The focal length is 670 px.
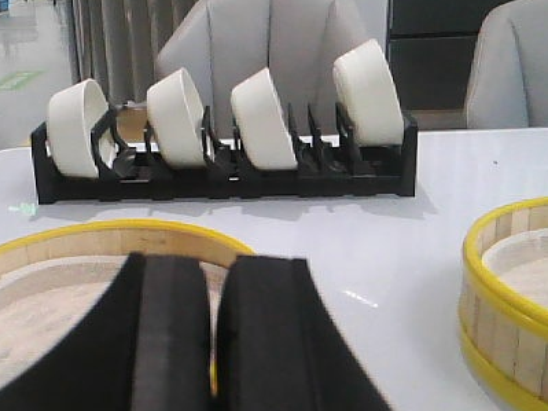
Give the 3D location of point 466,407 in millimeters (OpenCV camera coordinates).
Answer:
(112, 118, 421)

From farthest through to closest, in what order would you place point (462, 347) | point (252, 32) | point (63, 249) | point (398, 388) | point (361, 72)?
point (252, 32)
point (361, 72)
point (63, 249)
point (462, 347)
point (398, 388)

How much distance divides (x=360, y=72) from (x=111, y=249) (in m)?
0.330

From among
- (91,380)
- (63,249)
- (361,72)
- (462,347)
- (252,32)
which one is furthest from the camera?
(252,32)

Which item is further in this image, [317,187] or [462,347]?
[317,187]

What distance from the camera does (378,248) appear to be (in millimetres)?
614

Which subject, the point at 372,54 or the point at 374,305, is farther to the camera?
the point at 372,54

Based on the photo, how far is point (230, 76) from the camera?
60.22 inches

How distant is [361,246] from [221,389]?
540mm

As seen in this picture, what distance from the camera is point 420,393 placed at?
1.421ft

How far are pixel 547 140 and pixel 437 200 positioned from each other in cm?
26.4

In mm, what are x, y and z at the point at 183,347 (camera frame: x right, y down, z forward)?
(-12, 19, 91)

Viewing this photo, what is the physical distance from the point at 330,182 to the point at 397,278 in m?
0.175

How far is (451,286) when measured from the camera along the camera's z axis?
55.3cm

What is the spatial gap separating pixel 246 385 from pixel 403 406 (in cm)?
36.1

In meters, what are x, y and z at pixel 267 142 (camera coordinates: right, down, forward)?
(-0.007, -0.066, 0.704)

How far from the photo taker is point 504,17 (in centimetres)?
108.3

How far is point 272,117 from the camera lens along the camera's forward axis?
0.693 m

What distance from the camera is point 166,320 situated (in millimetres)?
96

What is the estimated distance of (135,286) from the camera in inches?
4.05

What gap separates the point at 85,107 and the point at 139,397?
0.670 meters

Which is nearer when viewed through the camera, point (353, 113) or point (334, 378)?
point (334, 378)

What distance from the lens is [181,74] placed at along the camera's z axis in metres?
0.738
